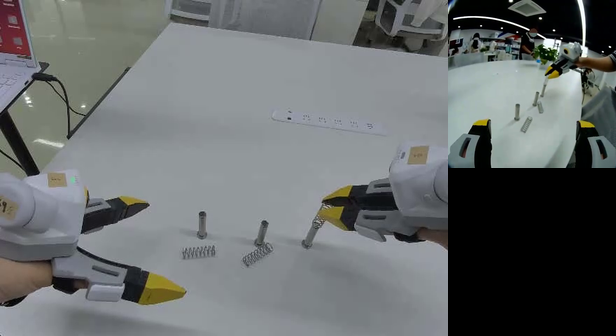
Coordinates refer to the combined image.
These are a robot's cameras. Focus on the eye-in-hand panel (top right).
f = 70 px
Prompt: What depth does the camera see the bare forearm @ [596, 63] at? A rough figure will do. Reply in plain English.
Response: Its depth is about 26 centimetres.

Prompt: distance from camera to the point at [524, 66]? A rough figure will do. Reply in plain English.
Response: That's 94 centimetres.

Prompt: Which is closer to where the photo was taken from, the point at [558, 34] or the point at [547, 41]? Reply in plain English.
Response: Pretty sure it's the point at [558, 34].

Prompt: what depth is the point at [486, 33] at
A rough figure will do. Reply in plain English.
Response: The camera is 313 centimetres from the point at [486, 33].

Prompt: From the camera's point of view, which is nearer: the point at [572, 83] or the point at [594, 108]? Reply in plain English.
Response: The point at [594, 108] is closer.

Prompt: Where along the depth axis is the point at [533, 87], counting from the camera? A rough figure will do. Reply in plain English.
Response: Approximately 42 centimetres.

